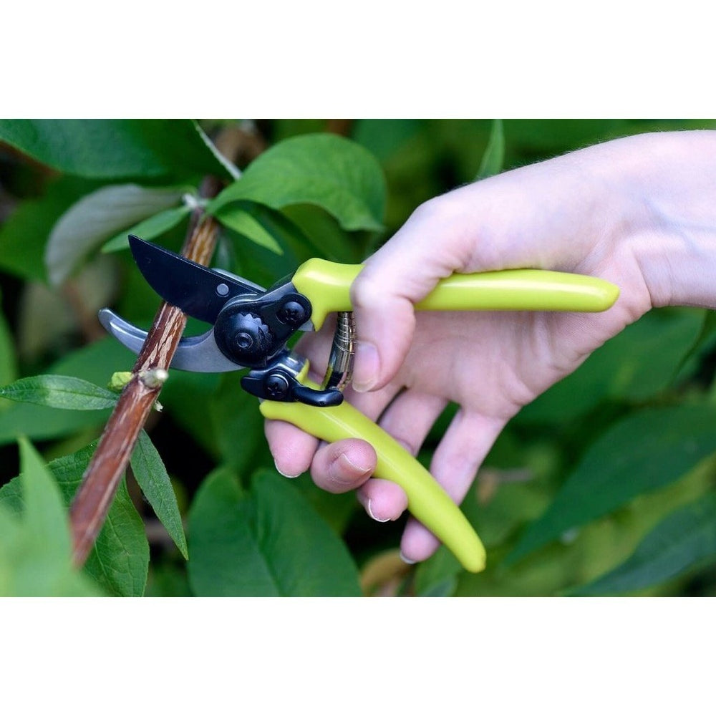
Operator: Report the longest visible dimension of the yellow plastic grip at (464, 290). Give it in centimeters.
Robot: 12.6 cm
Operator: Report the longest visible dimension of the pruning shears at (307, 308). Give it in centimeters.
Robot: 20.5 cm
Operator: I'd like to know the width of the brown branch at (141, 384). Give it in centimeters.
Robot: 1.1 cm
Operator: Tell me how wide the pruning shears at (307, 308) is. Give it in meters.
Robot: 0.070 m
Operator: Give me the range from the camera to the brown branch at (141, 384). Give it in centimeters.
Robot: 42.9 cm
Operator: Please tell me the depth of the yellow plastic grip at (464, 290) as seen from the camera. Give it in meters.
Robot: 0.458 m
